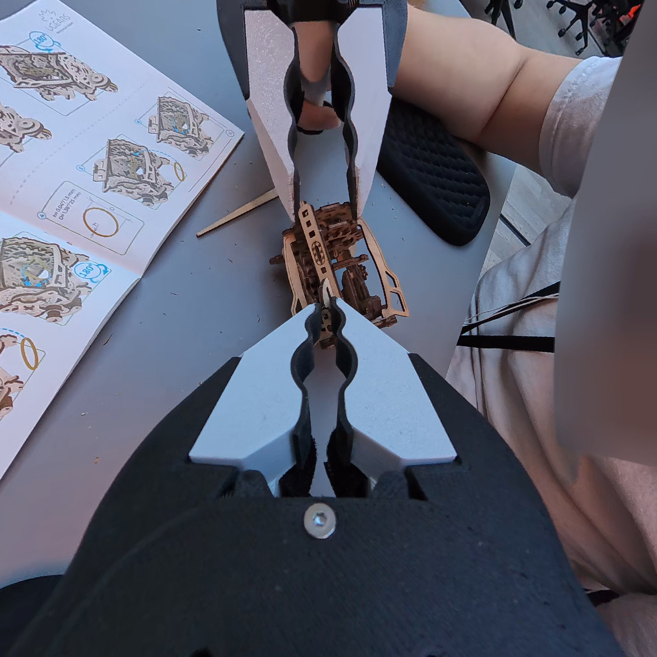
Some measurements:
How much distance separates the camera from pixel (648, 557)? Answer: Approximately 18.3 centimetres
How much distance separates the camera from pixel (471, 379)? Answer: Approximately 30.4 centimetres
How much distance separates the camera from pixel (250, 297)? Answer: Approximately 20.6 centimetres
How much distance separates the camera from pixel (15, 176)? Answer: Approximately 15.4 centimetres
How much distance separates the camera from pixel (124, 371)? Answer: Approximately 16.3 centimetres
How much distance separates the camera from pixel (66, 458)? Answer: Approximately 14.4 centimetres
Depth of pixel (413, 90) from the viewer? Answer: Approximately 30.1 centimetres
Distance from pixel (471, 379) to pixel (250, 297)? Answer: Approximately 24.9 centimetres
